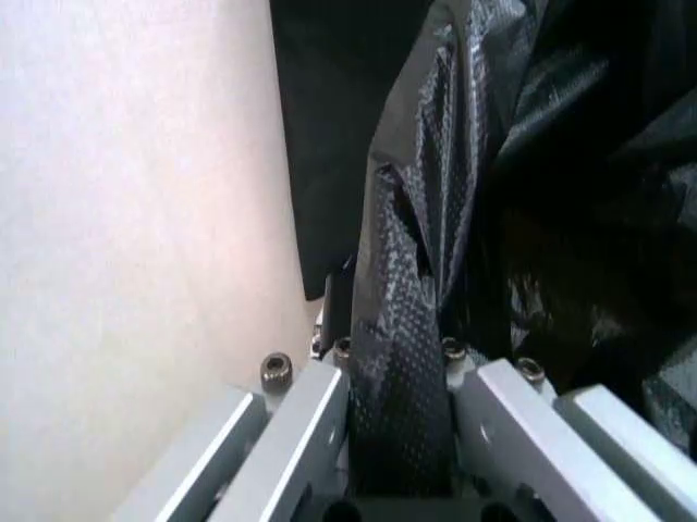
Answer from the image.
[request] which one closer to camera, the spot at pixel (314, 24) or the spot at pixel (72, 405)?
[reply] spot at pixel (314, 24)
[request] which one closer to camera, the spot at pixel (347, 33) or the spot at pixel (49, 447)?
[reply] spot at pixel (347, 33)
[request] How far off is the spot at pixel (174, 37) from whoever took this picture? (Unit: centimetres) A rough figure will do. Just the number.
[reply] 22
[request] Could you estimate how far the spot at pixel (23, 163) is from the camera? (Unit: centimetres) A rough figure will do. Just the number.
[reply] 21
[request] Camera distance of the spot at pixel (339, 96)? (Unit: centimetres) A rough figure will do. Just the number.
[reply] 25
